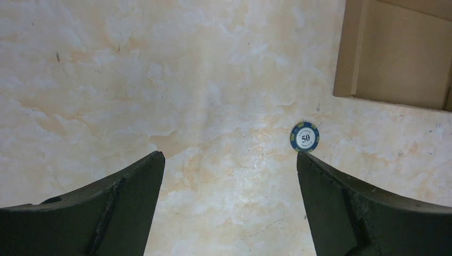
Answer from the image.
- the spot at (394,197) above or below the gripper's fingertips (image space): Below
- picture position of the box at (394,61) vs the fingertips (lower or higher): Higher
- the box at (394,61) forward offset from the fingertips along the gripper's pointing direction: 19.0 centimetres
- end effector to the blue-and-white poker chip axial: 9.7 centimetres
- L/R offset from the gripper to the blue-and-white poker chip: 9.4 centimetres to the right
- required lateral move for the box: Right
